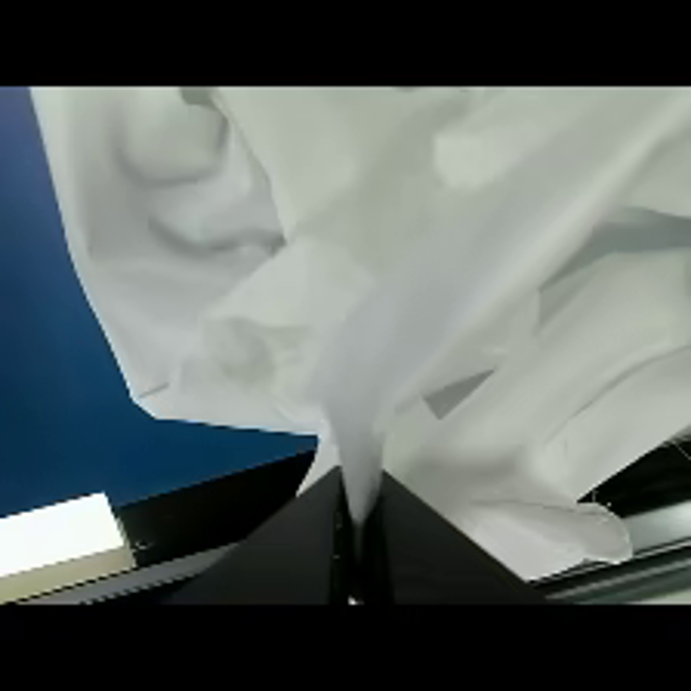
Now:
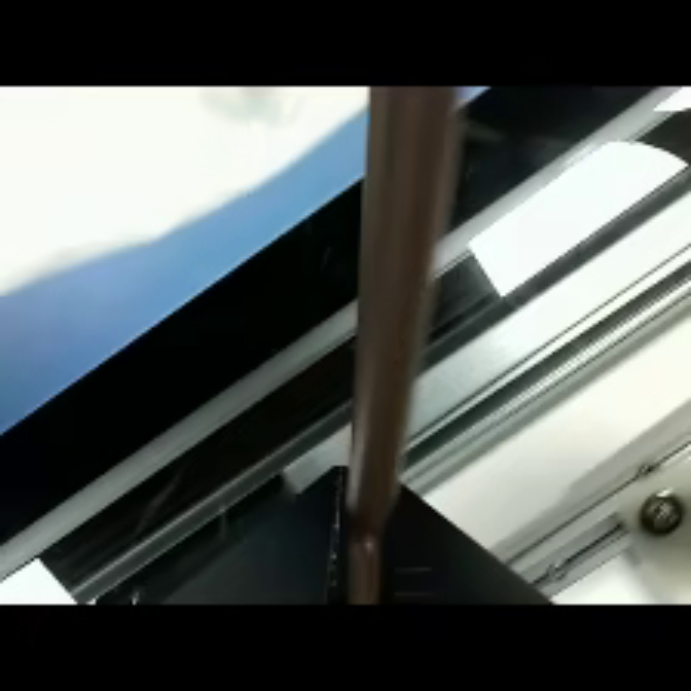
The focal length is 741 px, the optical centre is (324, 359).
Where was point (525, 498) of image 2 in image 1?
out of view
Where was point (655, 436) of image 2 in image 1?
out of view
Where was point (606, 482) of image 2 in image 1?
out of view
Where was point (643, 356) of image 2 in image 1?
out of view
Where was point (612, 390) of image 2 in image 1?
out of view
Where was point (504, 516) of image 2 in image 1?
out of view
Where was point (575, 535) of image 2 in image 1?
out of view
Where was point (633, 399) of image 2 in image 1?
out of view
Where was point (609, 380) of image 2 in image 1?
out of view
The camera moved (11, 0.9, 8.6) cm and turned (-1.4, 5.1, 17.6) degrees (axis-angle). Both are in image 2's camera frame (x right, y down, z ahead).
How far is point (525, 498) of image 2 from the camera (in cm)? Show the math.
Match in image 1: out of view, so can't triangulate
Estimated depth ≈ 32.4 cm
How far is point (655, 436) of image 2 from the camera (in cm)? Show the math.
Match in image 1: out of view, so can't triangulate
Estimated depth ≈ 31.6 cm
